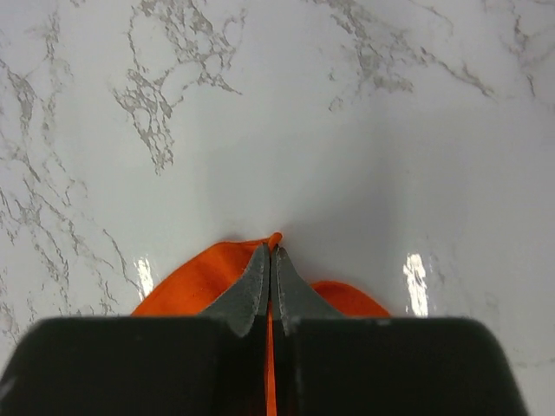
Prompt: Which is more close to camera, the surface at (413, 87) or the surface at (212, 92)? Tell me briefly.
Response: Should be the surface at (413, 87).

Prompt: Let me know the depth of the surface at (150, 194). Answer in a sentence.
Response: That's 6.7 inches.

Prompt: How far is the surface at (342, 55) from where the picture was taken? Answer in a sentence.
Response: The camera is 5.5 inches from the surface at (342, 55).

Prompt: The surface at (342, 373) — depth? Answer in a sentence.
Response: It's roughly 1.2 inches from the lens.

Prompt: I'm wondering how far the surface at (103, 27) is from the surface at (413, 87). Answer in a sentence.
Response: I get 6.0 inches.

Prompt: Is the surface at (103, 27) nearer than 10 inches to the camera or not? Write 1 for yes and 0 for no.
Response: 1

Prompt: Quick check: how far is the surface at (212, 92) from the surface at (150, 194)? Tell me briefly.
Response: Estimated: 2.3 inches.

